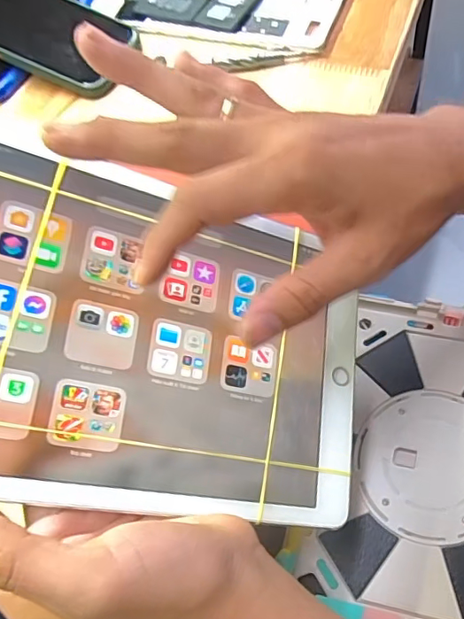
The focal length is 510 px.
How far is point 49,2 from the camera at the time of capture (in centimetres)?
46.6

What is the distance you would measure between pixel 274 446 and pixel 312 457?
0.022 m

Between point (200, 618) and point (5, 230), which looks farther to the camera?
point (5, 230)

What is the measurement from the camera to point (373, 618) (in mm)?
297

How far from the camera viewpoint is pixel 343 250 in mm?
218

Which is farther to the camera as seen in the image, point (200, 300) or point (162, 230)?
point (200, 300)

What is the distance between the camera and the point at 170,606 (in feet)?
0.575

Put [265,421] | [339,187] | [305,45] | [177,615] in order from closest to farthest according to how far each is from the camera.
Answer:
[177,615] → [339,187] → [265,421] → [305,45]

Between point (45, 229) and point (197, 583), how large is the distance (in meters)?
0.172

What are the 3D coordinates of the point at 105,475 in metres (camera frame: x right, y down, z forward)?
(-0.056, 0.075, 0.227)

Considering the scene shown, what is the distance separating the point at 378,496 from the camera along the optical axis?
1.121 feet

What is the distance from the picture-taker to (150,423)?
0.241 m

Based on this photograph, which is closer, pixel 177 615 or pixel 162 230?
pixel 177 615

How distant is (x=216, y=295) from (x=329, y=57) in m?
0.247

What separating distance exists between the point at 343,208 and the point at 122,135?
92 millimetres

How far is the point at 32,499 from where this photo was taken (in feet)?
0.697

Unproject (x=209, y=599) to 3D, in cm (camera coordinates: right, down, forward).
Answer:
(-0.9, 11.0, 18.0)

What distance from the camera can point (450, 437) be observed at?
0.355m

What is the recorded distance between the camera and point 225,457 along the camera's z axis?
245 millimetres

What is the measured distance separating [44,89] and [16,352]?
0.288 meters

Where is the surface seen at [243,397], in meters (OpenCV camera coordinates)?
(0.006, 0.047, 0.262)

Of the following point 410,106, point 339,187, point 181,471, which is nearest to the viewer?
point 339,187

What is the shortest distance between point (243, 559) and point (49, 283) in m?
0.150
